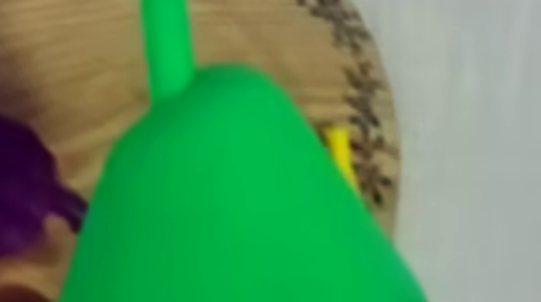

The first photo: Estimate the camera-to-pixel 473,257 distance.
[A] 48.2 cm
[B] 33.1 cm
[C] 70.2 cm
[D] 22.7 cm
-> A
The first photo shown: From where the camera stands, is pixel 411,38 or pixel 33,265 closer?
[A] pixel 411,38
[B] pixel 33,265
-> B
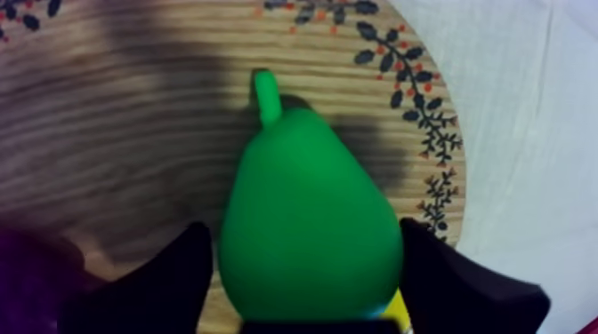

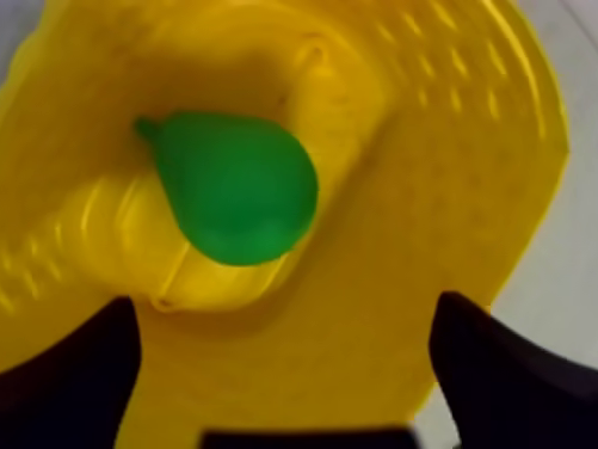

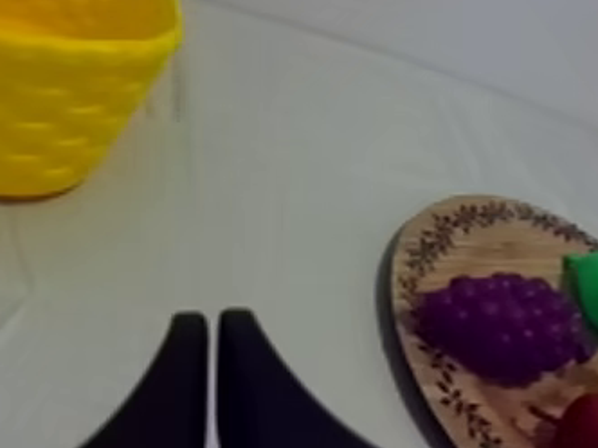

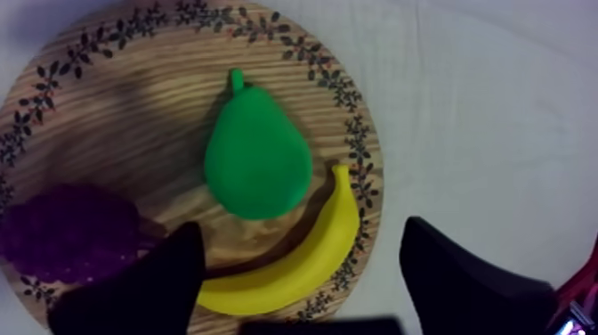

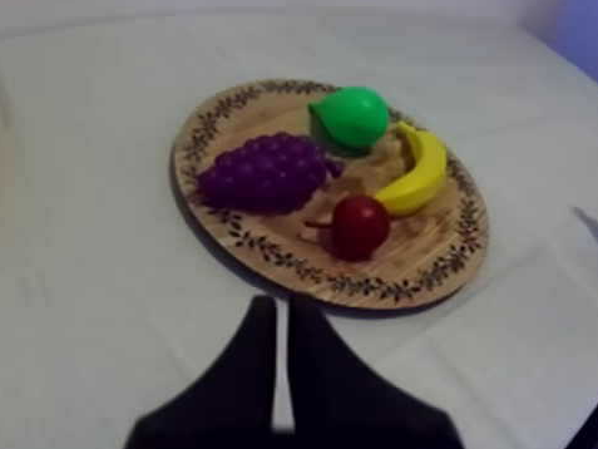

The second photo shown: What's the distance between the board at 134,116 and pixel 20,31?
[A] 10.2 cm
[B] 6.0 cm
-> B
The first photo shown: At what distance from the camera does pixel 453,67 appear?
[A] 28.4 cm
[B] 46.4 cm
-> B
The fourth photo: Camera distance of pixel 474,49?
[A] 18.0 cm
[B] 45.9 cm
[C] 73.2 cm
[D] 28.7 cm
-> C
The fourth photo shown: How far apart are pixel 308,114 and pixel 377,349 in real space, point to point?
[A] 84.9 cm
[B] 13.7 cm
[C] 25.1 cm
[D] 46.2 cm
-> C
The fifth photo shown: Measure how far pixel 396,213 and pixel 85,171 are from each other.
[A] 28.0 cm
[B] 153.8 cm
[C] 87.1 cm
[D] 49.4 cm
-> A
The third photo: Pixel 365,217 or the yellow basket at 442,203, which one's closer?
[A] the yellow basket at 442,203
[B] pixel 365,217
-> A
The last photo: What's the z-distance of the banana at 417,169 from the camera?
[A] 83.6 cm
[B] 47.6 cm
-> B
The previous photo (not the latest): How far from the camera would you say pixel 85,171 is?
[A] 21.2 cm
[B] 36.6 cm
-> A
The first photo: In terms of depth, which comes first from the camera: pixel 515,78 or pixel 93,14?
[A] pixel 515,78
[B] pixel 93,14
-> B
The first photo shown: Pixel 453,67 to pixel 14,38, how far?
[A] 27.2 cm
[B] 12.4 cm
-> A
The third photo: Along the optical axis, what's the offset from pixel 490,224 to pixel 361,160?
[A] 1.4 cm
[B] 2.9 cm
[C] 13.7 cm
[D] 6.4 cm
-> D
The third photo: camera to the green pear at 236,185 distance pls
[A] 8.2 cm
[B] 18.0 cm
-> B
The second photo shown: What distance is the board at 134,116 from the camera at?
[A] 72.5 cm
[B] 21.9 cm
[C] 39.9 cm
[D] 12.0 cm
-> D
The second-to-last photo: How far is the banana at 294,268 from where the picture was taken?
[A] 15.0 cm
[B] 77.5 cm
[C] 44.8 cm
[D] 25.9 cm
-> D
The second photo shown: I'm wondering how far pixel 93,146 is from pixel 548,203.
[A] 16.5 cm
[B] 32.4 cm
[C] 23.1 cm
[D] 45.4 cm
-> B
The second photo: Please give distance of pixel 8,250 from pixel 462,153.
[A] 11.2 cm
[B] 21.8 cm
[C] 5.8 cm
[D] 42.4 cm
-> B
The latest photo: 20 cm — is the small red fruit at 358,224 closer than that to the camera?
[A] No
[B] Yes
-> A
